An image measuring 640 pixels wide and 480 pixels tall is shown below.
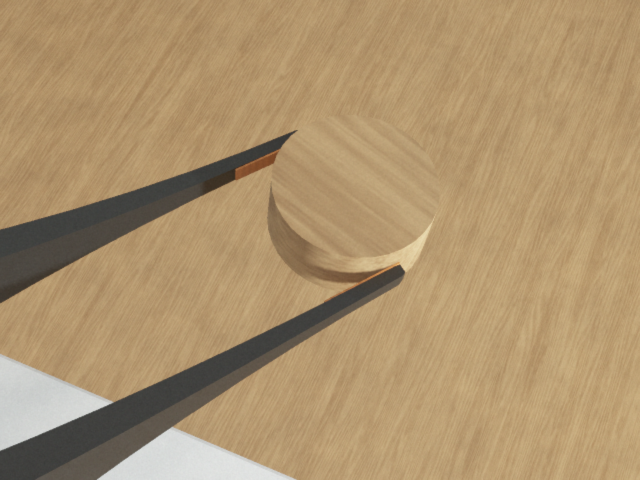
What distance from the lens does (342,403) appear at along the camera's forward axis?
4.268ft

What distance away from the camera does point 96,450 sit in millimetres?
232

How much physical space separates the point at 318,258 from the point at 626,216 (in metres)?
1.217

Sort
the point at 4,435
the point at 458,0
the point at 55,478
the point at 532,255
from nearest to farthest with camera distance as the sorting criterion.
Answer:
the point at 55,478, the point at 4,435, the point at 532,255, the point at 458,0

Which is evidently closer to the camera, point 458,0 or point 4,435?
point 4,435

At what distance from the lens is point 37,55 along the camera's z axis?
5.402 ft

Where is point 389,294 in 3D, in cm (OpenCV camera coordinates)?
(9.7, 7.6, 137.4)

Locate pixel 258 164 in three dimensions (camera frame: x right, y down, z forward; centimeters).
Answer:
(-1.8, -2.2, 28.6)

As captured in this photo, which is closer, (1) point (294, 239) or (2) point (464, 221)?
(1) point (294, 239)

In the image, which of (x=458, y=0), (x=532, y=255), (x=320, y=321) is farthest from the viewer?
(x=458, y=0)

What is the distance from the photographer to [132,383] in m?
1.339

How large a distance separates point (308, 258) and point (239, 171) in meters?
0.034

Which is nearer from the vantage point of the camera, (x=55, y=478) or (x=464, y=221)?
(x=55, y=478)

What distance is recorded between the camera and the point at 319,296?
1.381 metres

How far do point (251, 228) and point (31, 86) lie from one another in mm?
470

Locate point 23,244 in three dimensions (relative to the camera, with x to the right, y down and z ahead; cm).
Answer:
(-7.7, 0.1, 25.6)

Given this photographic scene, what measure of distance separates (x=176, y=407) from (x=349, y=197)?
7.4 centimetres

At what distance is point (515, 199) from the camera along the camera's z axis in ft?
4.702

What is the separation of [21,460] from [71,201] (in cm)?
131.3

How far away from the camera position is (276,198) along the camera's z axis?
27.0 centimetres

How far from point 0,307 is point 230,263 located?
0.335 m

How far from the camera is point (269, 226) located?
28.5 cm

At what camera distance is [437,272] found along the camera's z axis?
1385 millimetres
